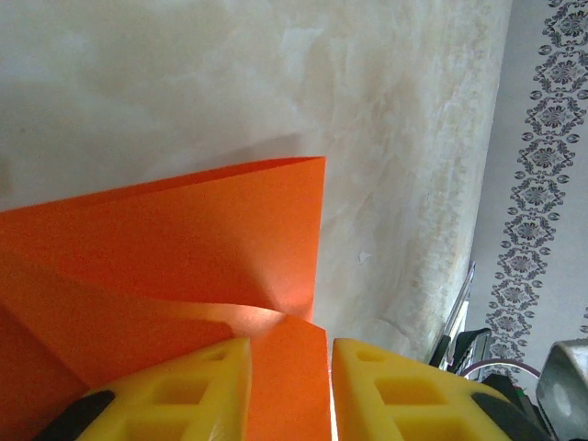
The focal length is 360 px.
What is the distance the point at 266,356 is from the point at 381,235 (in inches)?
4.32

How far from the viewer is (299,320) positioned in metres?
0.112

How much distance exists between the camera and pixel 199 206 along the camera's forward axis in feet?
0.249

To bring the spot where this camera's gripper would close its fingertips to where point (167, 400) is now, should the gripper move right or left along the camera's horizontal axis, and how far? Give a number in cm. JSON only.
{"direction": "left", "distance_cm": 2.5}

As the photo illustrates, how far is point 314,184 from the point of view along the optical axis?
109mm

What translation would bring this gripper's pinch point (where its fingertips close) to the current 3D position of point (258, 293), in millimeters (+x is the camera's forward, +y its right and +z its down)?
(4, -9, -15)

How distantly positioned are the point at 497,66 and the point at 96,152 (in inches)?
20.29

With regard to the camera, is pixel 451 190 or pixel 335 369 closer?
pixel 335 369

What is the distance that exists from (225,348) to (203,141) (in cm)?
4.7

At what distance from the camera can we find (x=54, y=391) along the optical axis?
0.059m

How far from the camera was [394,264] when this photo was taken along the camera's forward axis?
222mm

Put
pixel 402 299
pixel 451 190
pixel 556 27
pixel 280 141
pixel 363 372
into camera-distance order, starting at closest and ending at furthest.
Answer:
pixel 363 372 → pixel 280 141 → pixel 402 299 → pixel 451 190 → pixel 556 27

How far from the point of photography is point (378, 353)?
0.264ft

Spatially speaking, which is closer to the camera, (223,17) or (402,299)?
(223,17)

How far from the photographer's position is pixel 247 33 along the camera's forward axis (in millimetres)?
84

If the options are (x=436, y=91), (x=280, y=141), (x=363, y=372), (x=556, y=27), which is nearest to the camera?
(x=363, y=372)

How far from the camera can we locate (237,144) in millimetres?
88

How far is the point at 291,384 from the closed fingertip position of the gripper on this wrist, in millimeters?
22

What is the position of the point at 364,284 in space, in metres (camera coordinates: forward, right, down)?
(0.183, 0.039, 0.031)

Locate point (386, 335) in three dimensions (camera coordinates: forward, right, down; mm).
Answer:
(238, 65, 74)

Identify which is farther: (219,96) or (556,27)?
(556,27)

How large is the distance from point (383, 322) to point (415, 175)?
0.093m

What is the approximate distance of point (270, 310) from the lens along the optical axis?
10.2 centimetres

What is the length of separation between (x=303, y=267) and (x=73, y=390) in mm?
69

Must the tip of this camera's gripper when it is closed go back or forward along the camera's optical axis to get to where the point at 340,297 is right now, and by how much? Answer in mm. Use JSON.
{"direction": "forward", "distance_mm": 66}

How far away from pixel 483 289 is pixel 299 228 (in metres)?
0.652

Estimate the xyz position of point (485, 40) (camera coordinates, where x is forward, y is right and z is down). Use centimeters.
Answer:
(34.5, 19.1, -17.7)
